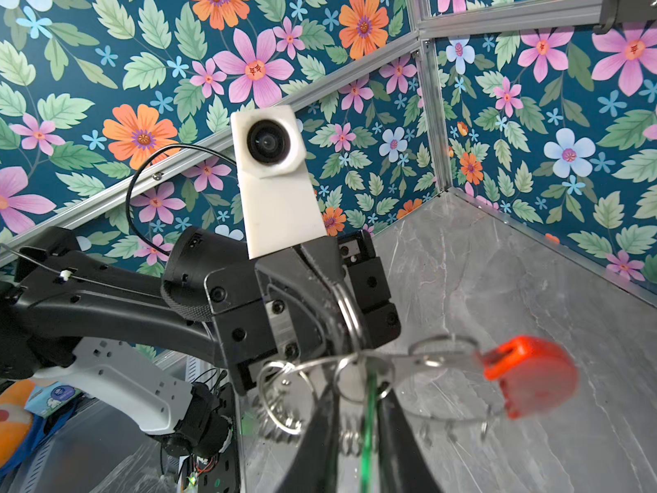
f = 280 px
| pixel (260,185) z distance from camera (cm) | 16.2 |
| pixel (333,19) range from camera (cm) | 57.1 |
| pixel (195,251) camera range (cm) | 23.3 |
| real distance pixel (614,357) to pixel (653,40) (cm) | 40.2 |
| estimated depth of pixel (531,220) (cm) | 59.4 |
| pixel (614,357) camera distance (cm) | 37.4 |
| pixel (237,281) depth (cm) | 15.7 |
